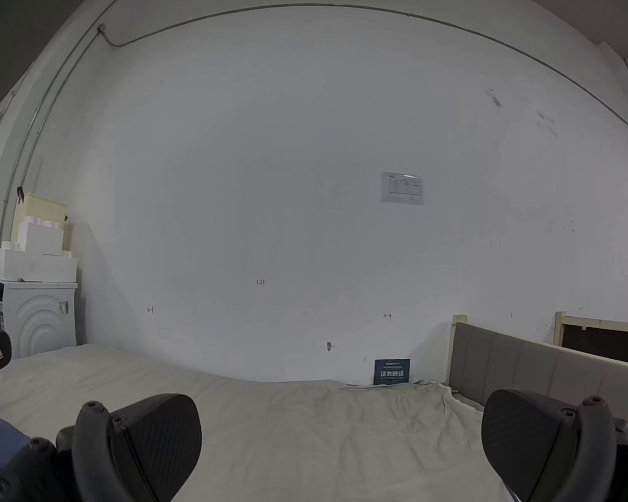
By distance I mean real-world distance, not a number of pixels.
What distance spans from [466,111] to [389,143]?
624 millimetres

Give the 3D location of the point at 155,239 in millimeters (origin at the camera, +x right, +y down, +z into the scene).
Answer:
(-882, -72, 1259)

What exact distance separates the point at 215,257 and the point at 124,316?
71.4 cm

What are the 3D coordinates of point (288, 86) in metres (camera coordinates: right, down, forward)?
(-0.178, -0.984, 1.336)

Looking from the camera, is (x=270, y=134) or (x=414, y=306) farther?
(x=270, y=134)

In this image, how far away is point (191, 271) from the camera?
1.220m

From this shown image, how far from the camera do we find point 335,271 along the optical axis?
3.862 ft

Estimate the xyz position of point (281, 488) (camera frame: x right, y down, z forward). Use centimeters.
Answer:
(-9.0, 50.8, 39.0)

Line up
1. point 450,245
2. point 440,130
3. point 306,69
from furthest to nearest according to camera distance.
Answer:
1. point 306,69
2. point 440,130
3. point 450,245

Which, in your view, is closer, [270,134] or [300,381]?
[300,381]

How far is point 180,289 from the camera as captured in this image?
1.211 m

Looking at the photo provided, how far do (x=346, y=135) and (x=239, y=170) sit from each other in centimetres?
58.7

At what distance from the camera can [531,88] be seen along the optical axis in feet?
4.195

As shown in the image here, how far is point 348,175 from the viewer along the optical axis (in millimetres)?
1237

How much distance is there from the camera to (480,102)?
126.8cm

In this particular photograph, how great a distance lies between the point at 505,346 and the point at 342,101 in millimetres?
1419

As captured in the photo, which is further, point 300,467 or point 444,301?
point 444,301

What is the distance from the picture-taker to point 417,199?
1.203 m

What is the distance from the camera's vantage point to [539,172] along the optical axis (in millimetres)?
1184

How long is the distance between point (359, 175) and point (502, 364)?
1038 millimetres

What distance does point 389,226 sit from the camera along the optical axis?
119.2 cm

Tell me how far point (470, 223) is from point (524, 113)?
1109 millimetres

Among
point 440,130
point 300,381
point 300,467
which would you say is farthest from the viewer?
point 440,130
